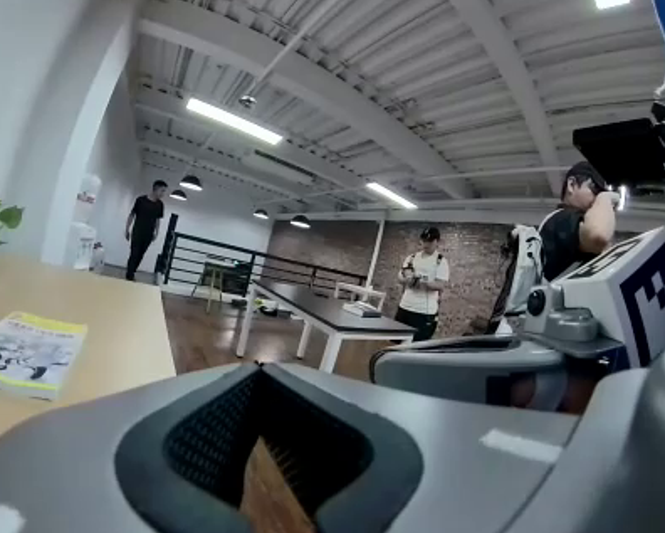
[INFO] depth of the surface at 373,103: 2.6 metres
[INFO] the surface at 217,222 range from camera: 4.5 metres
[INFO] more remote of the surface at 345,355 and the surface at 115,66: the surface at 345,355
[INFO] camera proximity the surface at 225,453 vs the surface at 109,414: the surface at 109,414
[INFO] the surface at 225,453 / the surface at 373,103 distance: 3.2 metres
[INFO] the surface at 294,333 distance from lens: 3.4 metres
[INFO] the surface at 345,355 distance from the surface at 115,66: 3.7 metres
